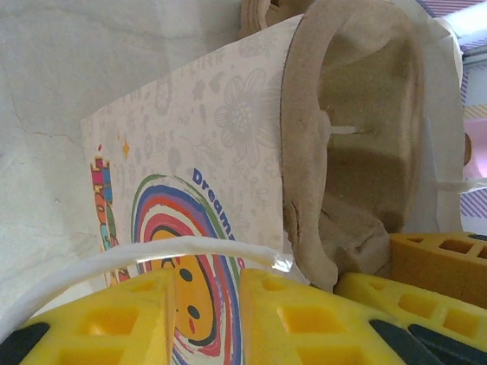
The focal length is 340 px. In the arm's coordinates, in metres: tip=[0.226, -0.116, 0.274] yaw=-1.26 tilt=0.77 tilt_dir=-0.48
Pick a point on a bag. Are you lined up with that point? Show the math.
Bag: pixel (192, 148)
Going straight down, the gripper lands at: (44, 211)
Error right in the picture ≈ 0.018 m
Error up in the picture ≈ 0.042 m
Picture right, in the arm's axes = (cos(yaw), sin(yaw)) = (cos(-1.26), sin(-1.26)) = (0.306, -0.952)
Picture up, in the arm's axes = (-sin(yaw), cos(yaw)) = (0.952, 0.306)
Move = error right * picture right + error up * picture up = 0.018 * (0.306, -0.952) + 0.042 * (0.952, 0.306) = (0.045, -0.004) m
Target = tip + move = (0.226, -0.116) + (0.045, -0.004) = (0.271, -0.120) m
Length of the move = sqrt(0.045^2 + (-0.004)^2) = 0.045 m
Lined up (within 0.02 m)? 0.045 >= 0.02, so no
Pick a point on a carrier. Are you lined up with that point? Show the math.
Carrier: pixel (366, 122)
Going straight down, the gripper lands at: (44, 211)
Error right in the picture ≈ 0.107 m
Error up in the picture ≈ 0.056 m
Picture right, in the arm's axes = (cos(yaw), sin(yaw)) = (cos(-1.26), sin(-1.26)) = (0.306, -0.952)
Picture up, in the arm's axes = (-sin(yaw), cos(yaw)) = (0.952, 0.306)
Move = error right * picture right + error up * picture up = 0.107 * (0.306, -0.952) + 0.056 * (0.952, 0.306) = (0.086, -0.085) m
Target = tip + move = (0.226, -0.116) + (0.086, -0.085) = (0.312, -0.201) m
Length of the move = sqrt(0.086^2 + (-0.085)^2) = 0.121 m
Lined up (within 0.02 m)? 0.121 >= 0.02, so no
